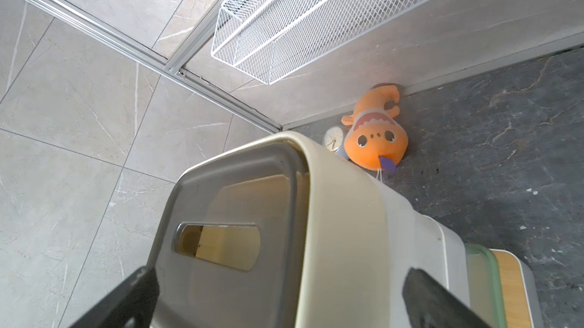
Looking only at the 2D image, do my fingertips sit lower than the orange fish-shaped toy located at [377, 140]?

Yes.

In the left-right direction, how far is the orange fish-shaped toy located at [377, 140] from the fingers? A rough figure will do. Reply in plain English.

To line the gripper up with the orange fish-shaped toy located at [377, 140], it needs to move 18 centimeters to the right.

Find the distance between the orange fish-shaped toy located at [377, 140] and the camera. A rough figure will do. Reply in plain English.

Along the camera's viewing axis, the orange fish-shaped toy located at [377, 140] is 50 centimeters out.

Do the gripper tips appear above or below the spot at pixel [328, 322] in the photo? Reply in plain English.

The gripper tips appear above the spot at pixel [328, 322] in the photo.

